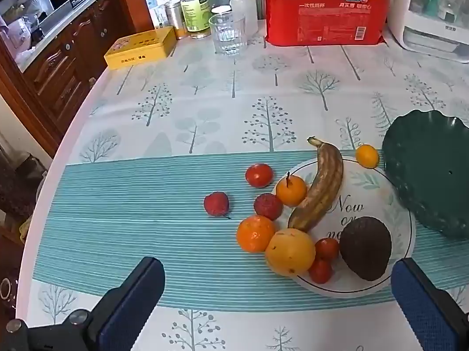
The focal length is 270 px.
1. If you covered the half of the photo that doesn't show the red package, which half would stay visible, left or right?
right
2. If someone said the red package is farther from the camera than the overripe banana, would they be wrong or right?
right
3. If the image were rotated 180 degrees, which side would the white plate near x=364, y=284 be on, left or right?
left
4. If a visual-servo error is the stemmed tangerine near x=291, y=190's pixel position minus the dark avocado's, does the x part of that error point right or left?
left
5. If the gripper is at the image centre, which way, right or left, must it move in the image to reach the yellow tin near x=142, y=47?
left
